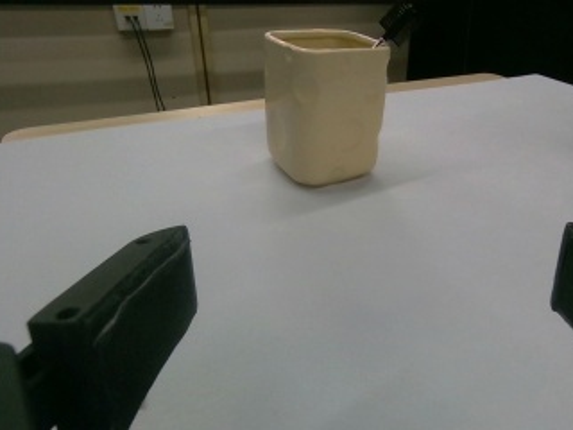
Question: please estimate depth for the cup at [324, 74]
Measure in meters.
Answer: 0.268 m

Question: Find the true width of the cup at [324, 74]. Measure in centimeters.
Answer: 9.4 cm

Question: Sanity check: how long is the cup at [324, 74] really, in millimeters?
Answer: 133 mm

